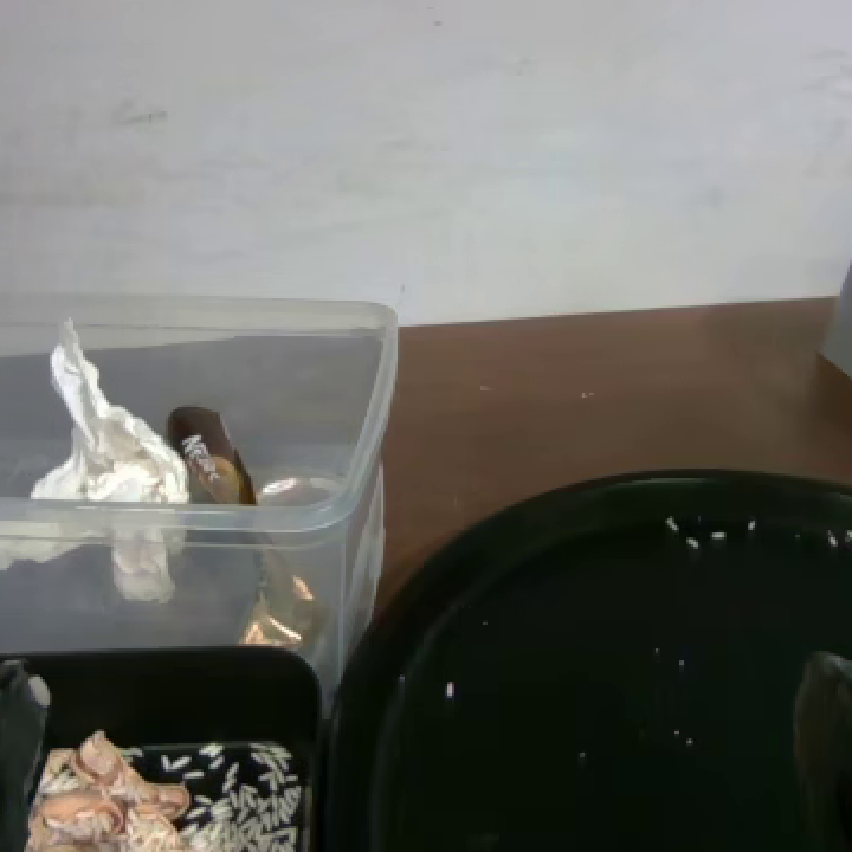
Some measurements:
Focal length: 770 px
| fingertip-to-white tissue at (126, 469) distance | 0.29 m |
